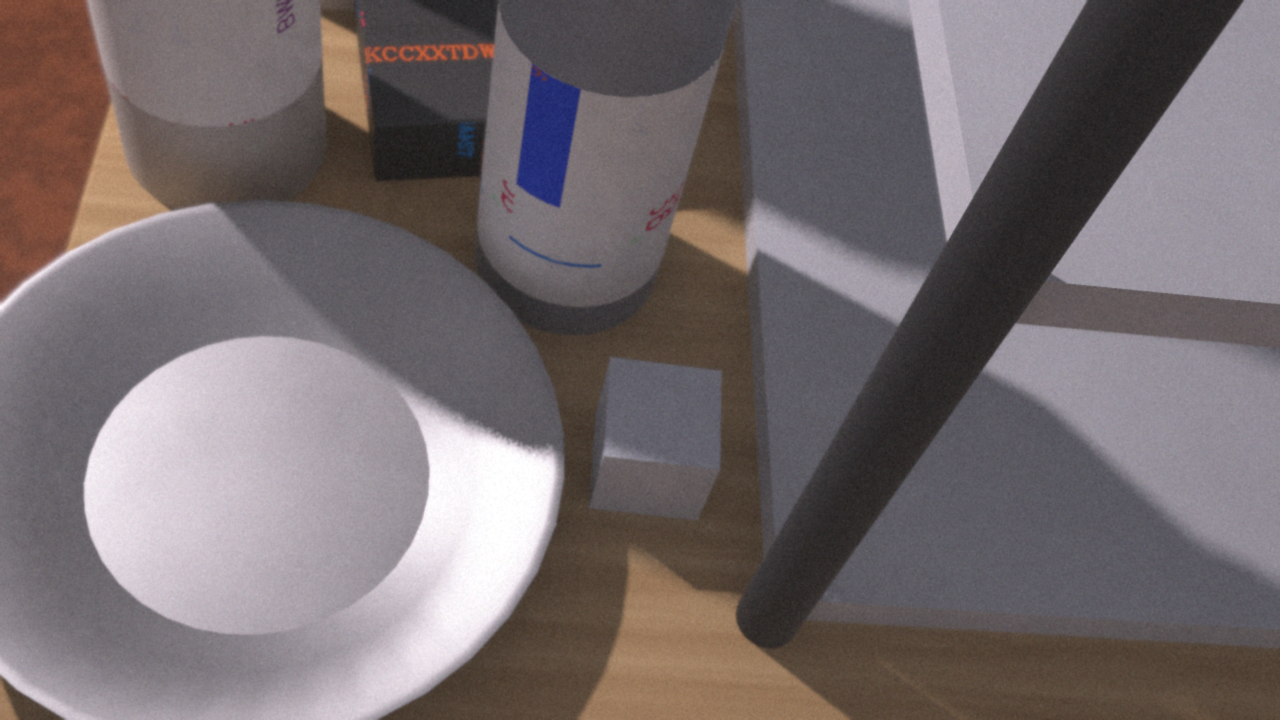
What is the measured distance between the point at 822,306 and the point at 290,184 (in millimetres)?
162

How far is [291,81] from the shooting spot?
0.367 metres

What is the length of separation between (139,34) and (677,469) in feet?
0.574

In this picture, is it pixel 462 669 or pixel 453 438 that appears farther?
pixel 453 438

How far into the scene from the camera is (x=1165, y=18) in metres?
0.169

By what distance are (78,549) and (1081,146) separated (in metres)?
0.257

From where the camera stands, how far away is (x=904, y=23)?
47.3cm

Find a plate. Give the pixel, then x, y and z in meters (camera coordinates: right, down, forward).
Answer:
[263,468], at (-0.099, 0.028, 0.353)

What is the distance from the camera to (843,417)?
38.0cm

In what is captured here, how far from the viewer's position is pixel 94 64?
1220 mm

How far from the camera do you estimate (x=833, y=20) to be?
1.535ft

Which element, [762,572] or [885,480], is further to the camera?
[762,572]

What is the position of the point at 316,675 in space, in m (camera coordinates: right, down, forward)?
(-0.076, 0.074, 0.317)

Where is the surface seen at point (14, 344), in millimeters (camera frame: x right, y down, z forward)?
(-160, -4, 345)

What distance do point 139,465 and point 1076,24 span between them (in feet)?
0.857

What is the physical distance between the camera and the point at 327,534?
1.135 feet

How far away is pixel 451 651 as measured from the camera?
0.317m

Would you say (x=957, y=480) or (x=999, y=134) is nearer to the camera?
(x=999, y=134)
